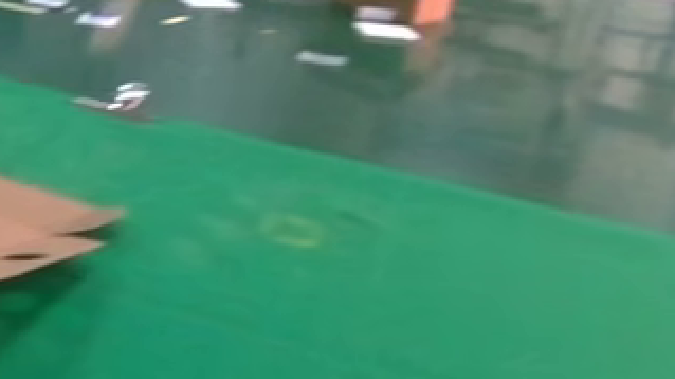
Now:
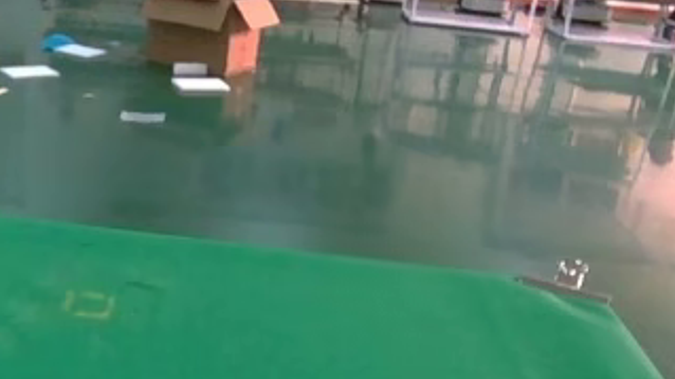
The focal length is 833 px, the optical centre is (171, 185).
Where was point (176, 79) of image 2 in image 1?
[360, 23]
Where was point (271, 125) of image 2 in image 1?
[455, 83]
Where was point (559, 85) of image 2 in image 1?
out of view
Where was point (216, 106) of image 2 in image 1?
[399, 56]
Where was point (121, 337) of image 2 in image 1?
[329, 272]
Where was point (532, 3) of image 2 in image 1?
out of view
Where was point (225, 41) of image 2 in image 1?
out of view
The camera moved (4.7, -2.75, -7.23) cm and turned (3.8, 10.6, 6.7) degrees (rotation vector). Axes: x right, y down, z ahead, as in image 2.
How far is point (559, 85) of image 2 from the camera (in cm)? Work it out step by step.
Same point in image 1: out of view, so can't triangulate
Depth by eye ≈ 480.1 cm
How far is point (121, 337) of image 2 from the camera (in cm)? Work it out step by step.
Same point in image 1: (329, 272)
Lens distortion: small
Without the rotation = (329, 272) rotated by (-3.8, -10.6, -6.7) degrees = (186, 316)
Parallax in x = 186 - 121 = 65 px
Pixels from centre = 186 - 171 = 15 px
Depth = (focal length * move right - pixels from centre * move ahead) / parallax = (833 * 4.7 - 15 * (-7.23)) / 65 = (3915.1 - (-108.45)) / 65 = 4023.55 / 65 = 61.9 cm
